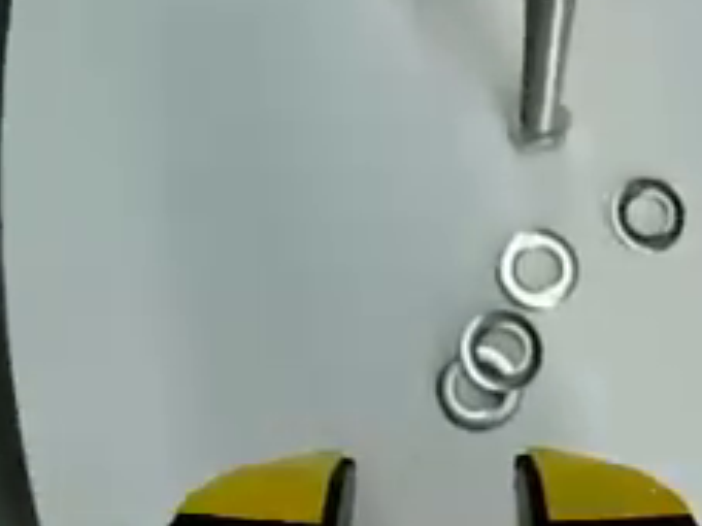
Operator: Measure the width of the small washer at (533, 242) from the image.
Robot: 1.9 centimetres
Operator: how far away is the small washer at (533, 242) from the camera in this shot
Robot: 15.7 centimetres
